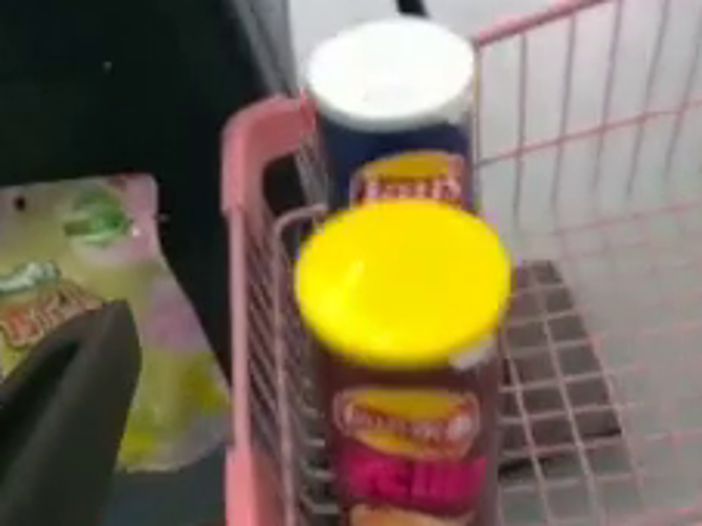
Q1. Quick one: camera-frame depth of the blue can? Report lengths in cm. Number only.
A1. 40.2

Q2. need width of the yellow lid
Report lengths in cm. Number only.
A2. 6.7

